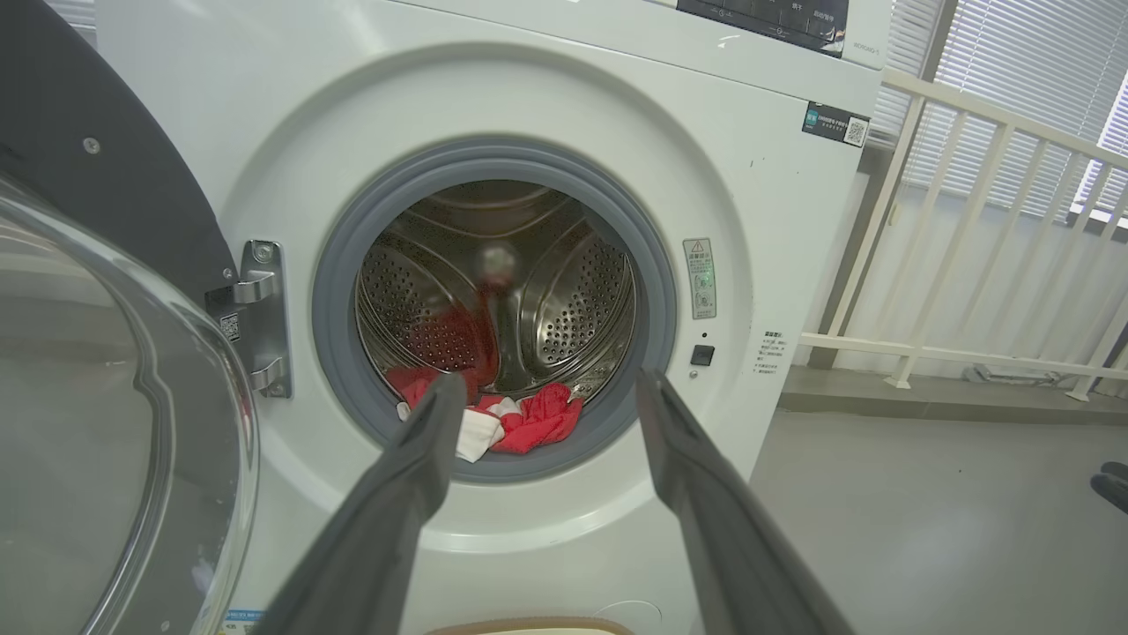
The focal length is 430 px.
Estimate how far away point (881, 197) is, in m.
1.110
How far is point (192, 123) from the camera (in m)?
0.281
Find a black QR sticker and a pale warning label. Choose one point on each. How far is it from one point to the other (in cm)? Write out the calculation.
Black QR sticker: pixel (834, 126), depth ≈ 35.6 cm
Pale warning label: pixel (698, 279), depth ≈ 39.5 cm
Offset across the image ≈ 16.4 cm
Depth offset = 39.5 - 35.6 = 3.9 cm
Distance = √(offset across the image² + depth offset²) = √(16.4² + 3.9²) = 16.9 cm
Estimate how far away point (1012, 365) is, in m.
1.277
